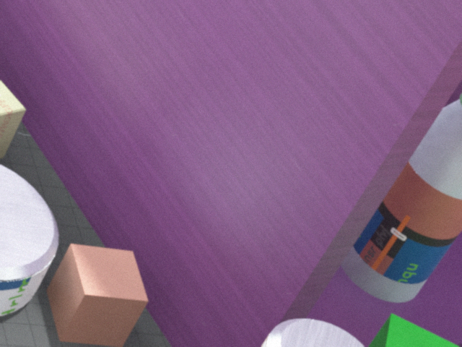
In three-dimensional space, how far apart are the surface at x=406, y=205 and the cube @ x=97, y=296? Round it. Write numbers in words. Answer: Seven inches.
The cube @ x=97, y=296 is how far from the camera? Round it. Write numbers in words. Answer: Thirty-three inches.
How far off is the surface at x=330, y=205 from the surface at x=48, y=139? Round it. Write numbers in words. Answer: Nine inches.
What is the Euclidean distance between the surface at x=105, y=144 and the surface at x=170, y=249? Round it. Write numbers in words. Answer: Three inches.
